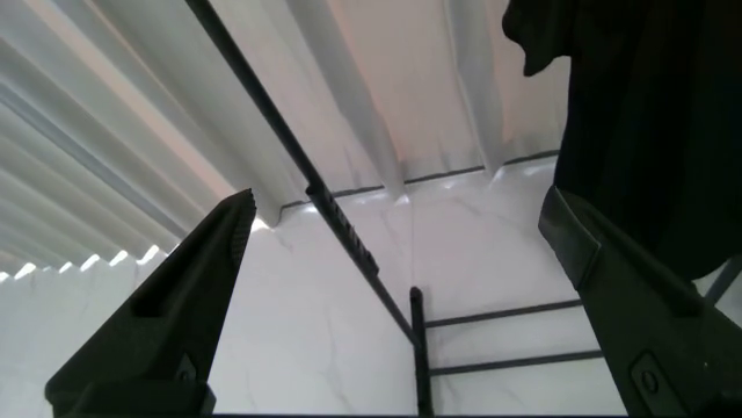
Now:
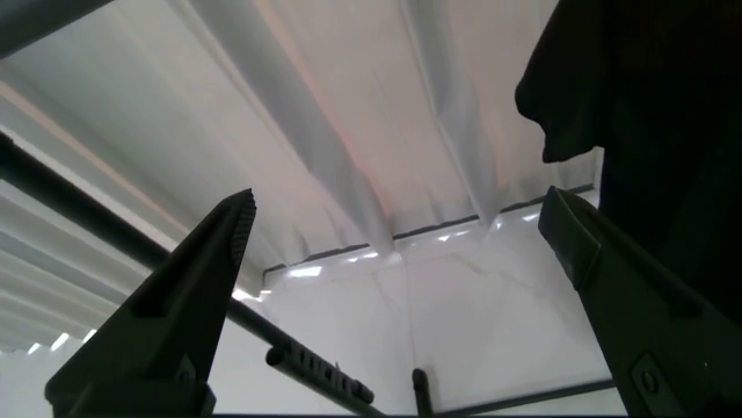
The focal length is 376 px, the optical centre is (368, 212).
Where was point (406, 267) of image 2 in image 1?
[413, 208]
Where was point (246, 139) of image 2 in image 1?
[283, 72]
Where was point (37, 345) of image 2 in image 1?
[69, 264]
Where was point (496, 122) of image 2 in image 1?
[505, 76]
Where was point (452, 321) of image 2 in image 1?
[450, 252]
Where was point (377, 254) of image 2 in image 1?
[388, 196]
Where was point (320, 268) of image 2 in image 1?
hidden
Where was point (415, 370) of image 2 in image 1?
[413, 288]
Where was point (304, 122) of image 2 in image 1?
[336, 60]
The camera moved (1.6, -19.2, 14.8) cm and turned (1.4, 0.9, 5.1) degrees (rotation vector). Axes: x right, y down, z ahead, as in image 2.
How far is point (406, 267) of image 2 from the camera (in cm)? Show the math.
Match in image 1: (413, 208)
Lens distortion: small
With the camera's turn undone = (413, 208) rotated by (-1.4, -0.9, -5.1) degrees = (407, 213)
Disparity in y = 213 - 267 = -54 px
Pixels from centre = 213 - 212 = 1 px
Depth = (focal length × move down - pixels from centre × move ahead) / disparity = (376 × (-19.2) - 1 × 14.8) / (-54) = (-7219.2 - 14.8) / (-54) = -7234 / (-54) = 134.0 cm
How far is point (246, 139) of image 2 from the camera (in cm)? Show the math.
Match in image 1: (283, 72)
Lens distortion: small
With the camera's turn undone = (283, 72) rotated by (-1.4, -0.9, -5.1) degrees = (266, 90)
Disparity in y = 90 - 139 = -49 px
Pixels from centre = 90 - 212 = -122 px
Depth = (focal length × move down - pixels from centre × move ahead) / disparity = (376 × (-19.2) - (-122) × 14.8) / (-49) = (-7219.2 - (-1805.6)) / (-49) = -5413.6 / (-49) = 110.5 cm
